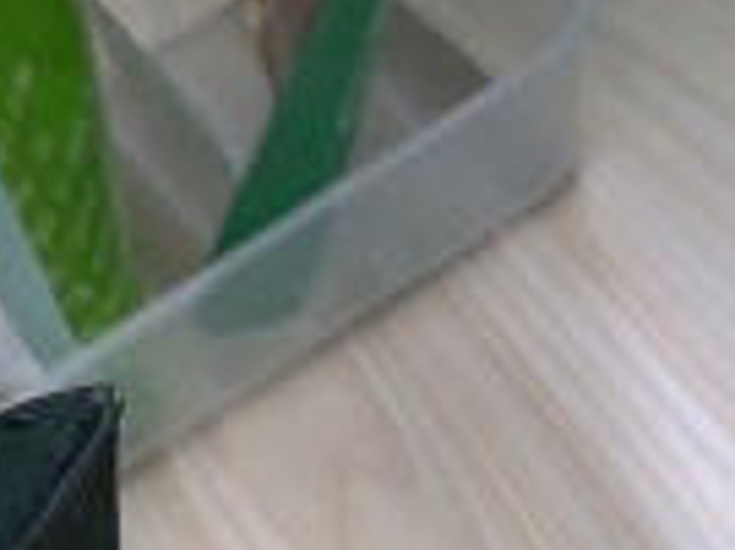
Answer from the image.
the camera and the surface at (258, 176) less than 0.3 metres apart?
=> yes
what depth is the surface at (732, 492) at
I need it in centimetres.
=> 22.8 centimetres
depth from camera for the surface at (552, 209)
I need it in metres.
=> 0.281 metres
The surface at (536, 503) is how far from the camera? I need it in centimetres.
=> 23.7 centimetres
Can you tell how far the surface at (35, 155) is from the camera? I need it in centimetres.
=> 21.5 centimetres
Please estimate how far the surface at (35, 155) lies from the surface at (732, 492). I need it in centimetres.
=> 14.6 centimetres
